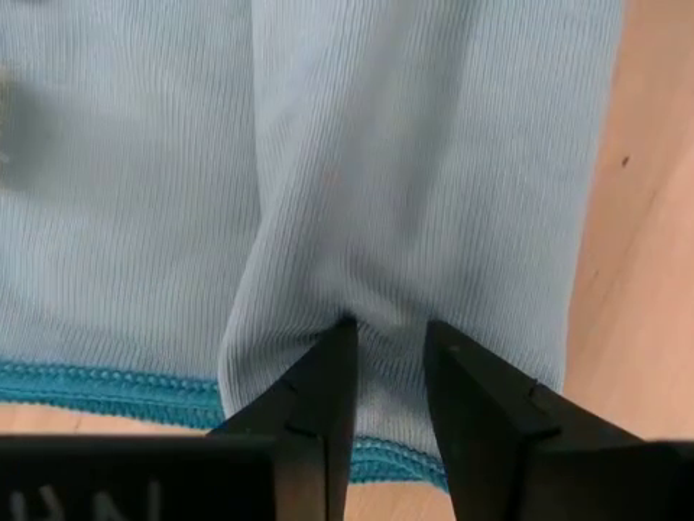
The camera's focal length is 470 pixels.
Verify: point (675, 397) has smaller depth from the camera than point (15, 25). Yes or no?
=> no
From the camera, how far is point (581, 416), in inches?
=> 2.5
What is the distance between the camera and point (90, 28), in inches?
=> 3.9
Please estimate how far point (240, 178) lies from point (15, 25). Answer in inches.
=> 2.2
Point (219, 355): less than 9.9 inches from camera? Yes or no?
=> yes
